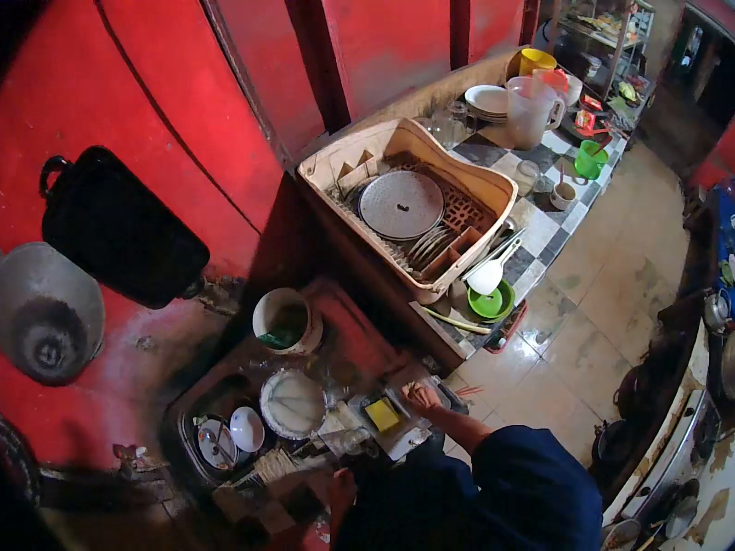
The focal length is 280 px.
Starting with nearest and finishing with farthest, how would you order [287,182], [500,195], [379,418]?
[500,195], [379,418], [287,182]

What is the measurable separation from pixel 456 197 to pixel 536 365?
108.6 cm

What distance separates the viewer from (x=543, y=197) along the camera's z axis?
679mm

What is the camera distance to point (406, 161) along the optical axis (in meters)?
0.78

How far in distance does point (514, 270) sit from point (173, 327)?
3.242 feet

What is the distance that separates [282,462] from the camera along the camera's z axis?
0.73 m

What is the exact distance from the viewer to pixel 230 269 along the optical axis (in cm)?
76.9

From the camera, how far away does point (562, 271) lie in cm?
131.9

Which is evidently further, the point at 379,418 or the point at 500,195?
the point at 379,418

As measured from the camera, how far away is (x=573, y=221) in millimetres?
638

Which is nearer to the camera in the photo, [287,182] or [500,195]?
[500,195]

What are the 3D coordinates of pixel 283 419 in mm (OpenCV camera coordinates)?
(-268, 443, 770)

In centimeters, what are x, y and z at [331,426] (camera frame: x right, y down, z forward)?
(-11.8, 45.2, 75.9)

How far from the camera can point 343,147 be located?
2.261 feet

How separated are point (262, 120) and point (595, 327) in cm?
189.0

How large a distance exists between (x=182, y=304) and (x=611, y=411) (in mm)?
2021

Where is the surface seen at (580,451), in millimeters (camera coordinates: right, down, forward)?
(1080, 953, 945)

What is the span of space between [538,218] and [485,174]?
21.5cm

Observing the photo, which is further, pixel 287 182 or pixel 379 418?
pixel 287 182

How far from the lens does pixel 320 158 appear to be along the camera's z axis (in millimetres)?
676

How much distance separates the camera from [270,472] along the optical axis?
2.326ft

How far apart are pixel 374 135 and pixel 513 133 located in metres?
0.46

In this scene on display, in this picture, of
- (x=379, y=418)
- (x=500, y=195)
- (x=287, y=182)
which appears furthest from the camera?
(x=287, y=182)
